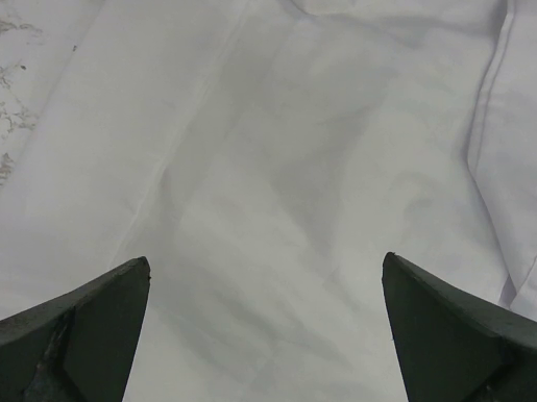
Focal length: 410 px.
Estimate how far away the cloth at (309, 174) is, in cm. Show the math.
Actual span ~ 34.8 cm
Edge pixels: (76, 54), (507, 276)
Span in pixels = sqrt((507 - 76)**2 + (276 - 54)**2) = 485 px
Depth = focal length * actual span / span in pixels = 410 * 34.8 / 485 = 29.4 cm
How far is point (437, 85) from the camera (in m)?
0.30
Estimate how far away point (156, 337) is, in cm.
29.5
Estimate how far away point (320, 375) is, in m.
0.30
